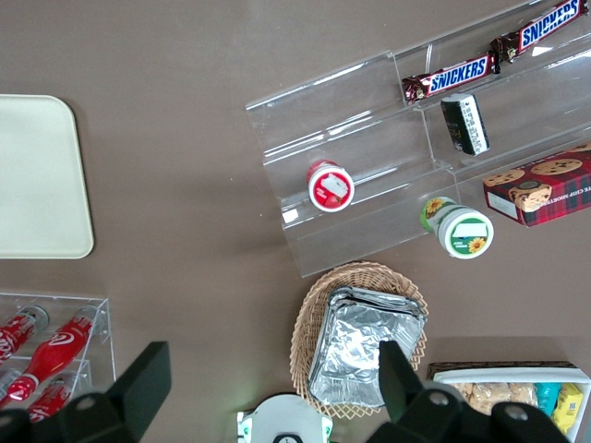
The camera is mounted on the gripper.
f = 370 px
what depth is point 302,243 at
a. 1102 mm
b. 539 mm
b
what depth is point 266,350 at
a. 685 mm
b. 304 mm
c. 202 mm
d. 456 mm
a
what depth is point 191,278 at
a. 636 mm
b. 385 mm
a
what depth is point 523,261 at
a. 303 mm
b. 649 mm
b
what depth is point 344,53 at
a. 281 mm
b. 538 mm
b
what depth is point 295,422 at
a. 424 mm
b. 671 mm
b
